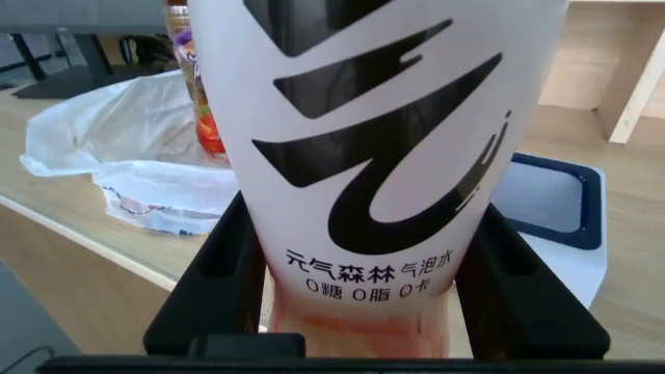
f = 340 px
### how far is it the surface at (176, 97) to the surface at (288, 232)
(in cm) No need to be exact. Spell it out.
forty-six centimetres

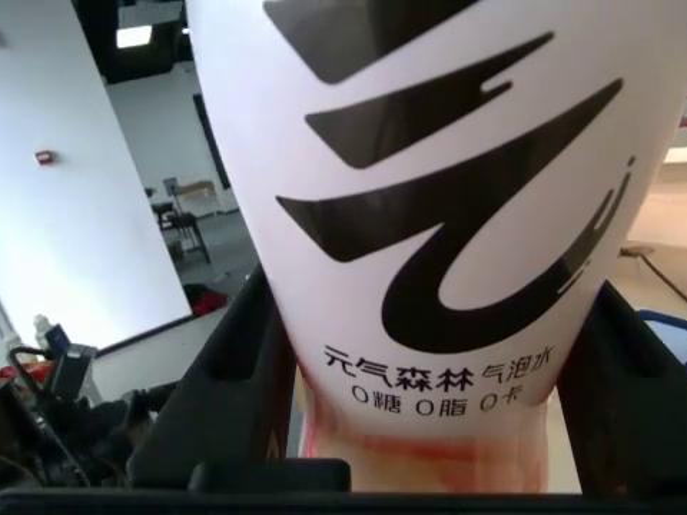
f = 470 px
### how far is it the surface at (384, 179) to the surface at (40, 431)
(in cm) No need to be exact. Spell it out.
fifty centimetres

